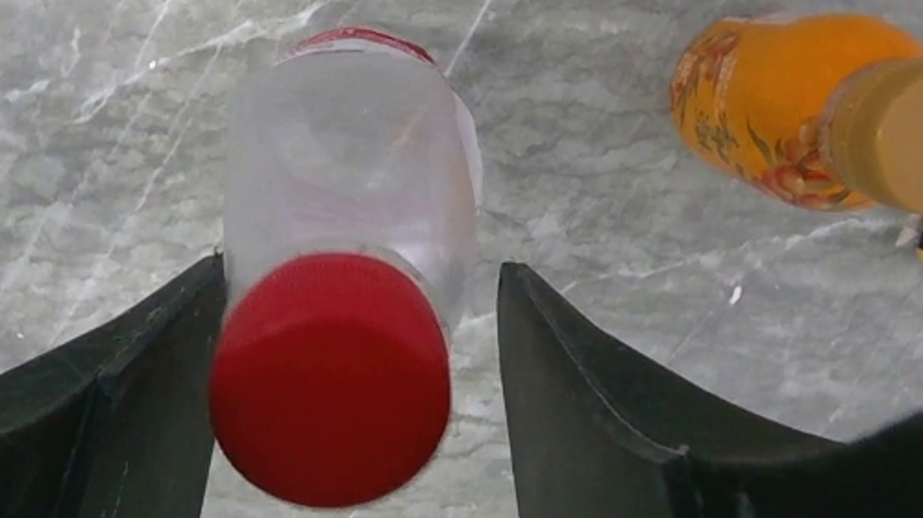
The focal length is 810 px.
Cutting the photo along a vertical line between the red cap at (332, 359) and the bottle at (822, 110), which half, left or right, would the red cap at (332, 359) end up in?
left
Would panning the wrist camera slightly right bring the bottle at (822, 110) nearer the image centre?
yes
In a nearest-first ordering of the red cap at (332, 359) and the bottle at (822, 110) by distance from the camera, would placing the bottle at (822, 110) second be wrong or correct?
correct
